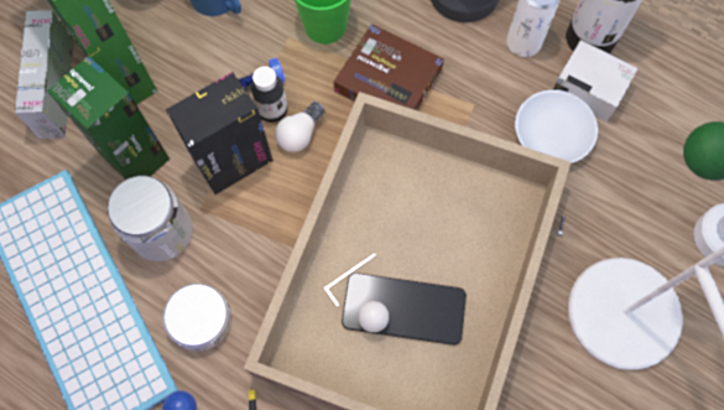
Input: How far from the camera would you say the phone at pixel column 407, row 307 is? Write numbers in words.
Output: Forty inches
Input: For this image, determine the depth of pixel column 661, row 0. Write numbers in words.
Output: Seventy-eight inches
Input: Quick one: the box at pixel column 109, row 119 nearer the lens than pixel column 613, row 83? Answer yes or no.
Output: Yes
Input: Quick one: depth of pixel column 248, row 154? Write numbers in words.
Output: Forty inches
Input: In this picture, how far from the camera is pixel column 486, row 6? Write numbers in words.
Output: Forty-five inches
